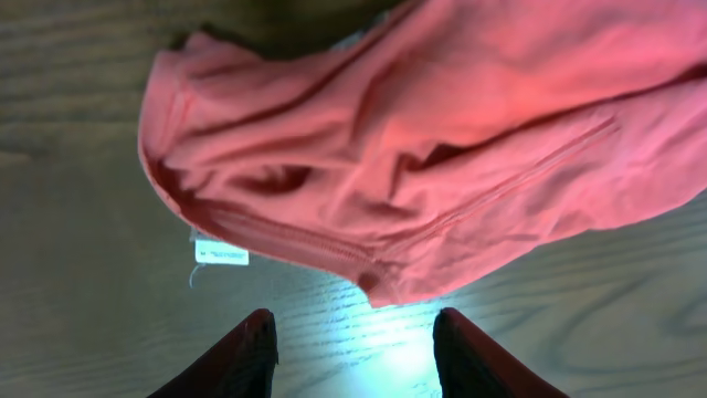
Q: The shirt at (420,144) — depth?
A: about 20.3 centimeters
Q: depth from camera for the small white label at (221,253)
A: about 22.5 centimeters
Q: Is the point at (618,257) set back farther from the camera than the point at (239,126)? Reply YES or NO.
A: YES
